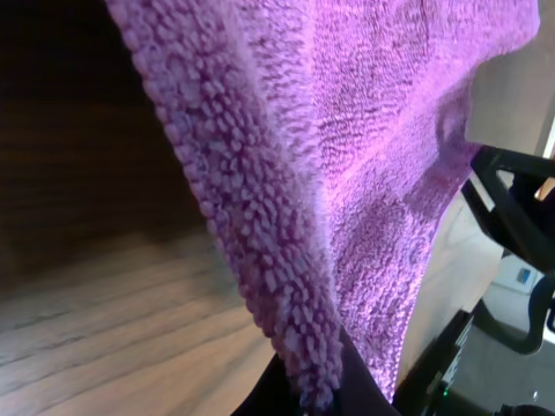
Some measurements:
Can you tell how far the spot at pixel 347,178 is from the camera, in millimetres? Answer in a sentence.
The z-distance from the camera to the spot at pixel 347,178 is 153 mm.

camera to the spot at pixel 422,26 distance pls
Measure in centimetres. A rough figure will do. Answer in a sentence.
Seen from the camera, the spot at pixel 422,26 lies at a depth of 18 cm.

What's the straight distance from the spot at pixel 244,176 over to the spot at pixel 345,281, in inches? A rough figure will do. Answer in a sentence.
Going straight from the spot at pixel 244,176 to the spot at pixel 345,281 covers 4 in.

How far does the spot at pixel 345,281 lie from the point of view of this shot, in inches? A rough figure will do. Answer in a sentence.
The z-distance from the camera to the spot at pixel 345,281 is 6 in.

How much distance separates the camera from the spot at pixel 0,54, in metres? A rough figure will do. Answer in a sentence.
In this image, the depth of the spot at pixel 0,54 is roughly 0.07 m.

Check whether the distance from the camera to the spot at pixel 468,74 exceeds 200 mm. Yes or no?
Yes.

